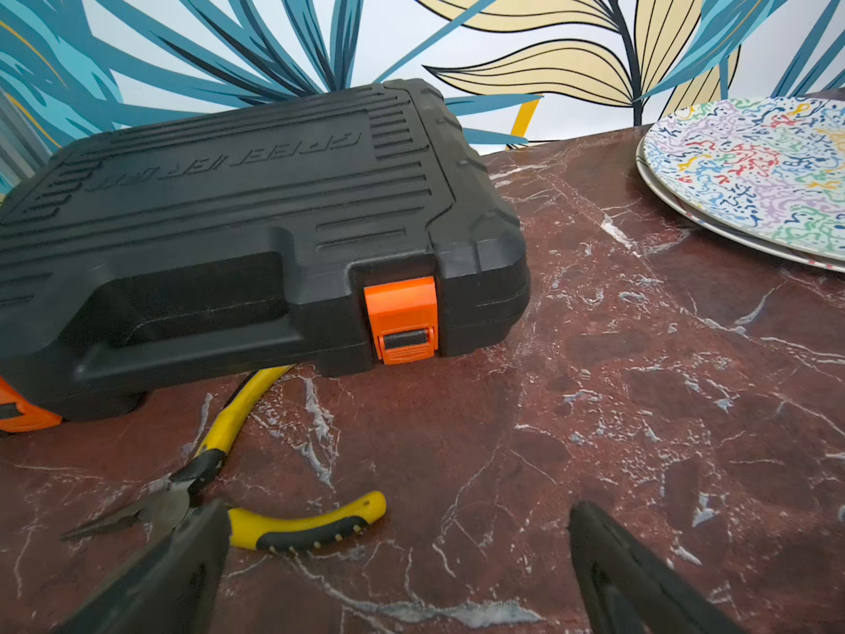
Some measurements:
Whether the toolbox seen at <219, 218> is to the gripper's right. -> no
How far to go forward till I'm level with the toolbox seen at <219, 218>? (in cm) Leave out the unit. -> 15.8
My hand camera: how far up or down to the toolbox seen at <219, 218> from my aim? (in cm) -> up 3.9
